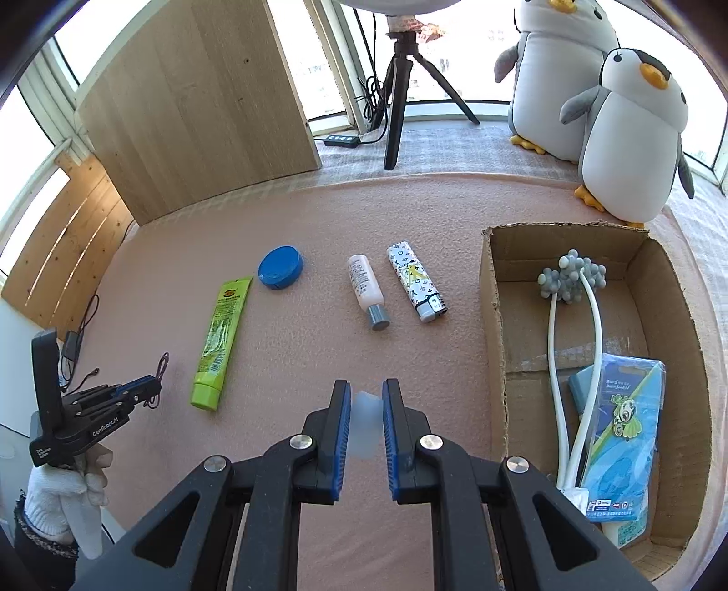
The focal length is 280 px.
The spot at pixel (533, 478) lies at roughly six centimetres from the camera.
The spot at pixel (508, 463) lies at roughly six centimetres from the camera.
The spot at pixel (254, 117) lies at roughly thirty-two centimetres from the camera.
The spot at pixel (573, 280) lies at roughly fifteen centimetres from the camera.
